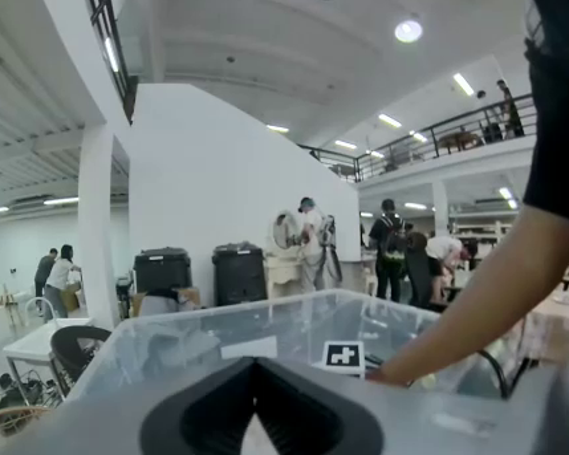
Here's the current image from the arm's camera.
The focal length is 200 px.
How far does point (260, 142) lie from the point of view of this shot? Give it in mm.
3173 millimeters
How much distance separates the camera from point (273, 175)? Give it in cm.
322.4 centimeters
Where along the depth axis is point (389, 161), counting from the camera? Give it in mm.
5808 millimeters
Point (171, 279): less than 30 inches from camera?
No
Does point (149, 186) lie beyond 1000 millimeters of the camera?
Yes
